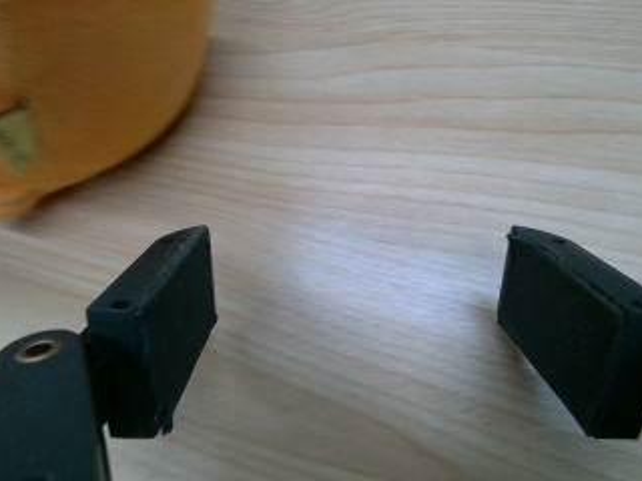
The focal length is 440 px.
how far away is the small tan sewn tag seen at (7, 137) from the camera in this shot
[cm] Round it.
10 centimetres
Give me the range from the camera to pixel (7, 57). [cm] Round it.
8 centimetres
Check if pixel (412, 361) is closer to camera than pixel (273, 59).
yes
